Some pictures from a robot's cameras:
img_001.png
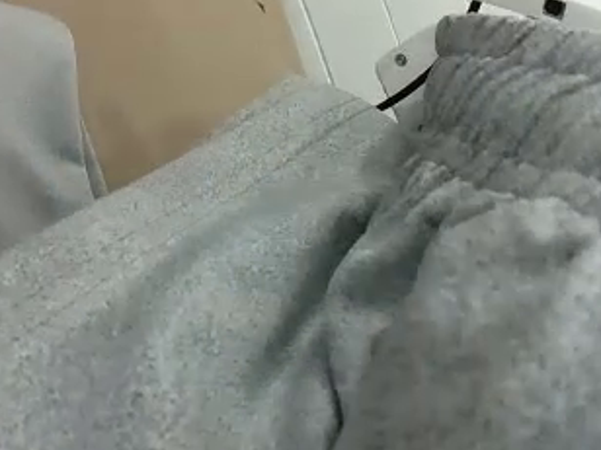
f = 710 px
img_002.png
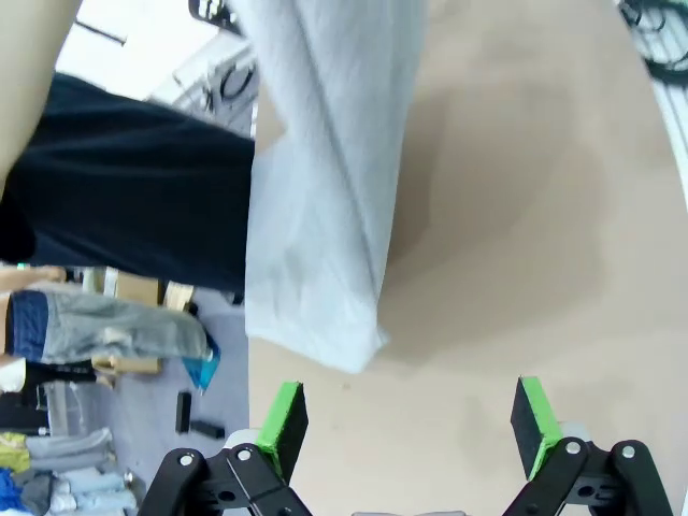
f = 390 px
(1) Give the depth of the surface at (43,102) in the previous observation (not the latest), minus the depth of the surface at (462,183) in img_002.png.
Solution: -0.063m.
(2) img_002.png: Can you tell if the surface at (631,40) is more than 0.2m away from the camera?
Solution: Yes.
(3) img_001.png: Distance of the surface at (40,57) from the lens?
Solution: 0.350m.
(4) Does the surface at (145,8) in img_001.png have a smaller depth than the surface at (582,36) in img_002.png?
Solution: No.
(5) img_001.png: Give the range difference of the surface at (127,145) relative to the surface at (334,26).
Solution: -1.215m.
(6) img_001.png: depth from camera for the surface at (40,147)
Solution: 0.334m.
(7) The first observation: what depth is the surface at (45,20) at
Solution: 0.360m.
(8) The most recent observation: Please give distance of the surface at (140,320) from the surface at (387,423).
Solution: 1.709m.
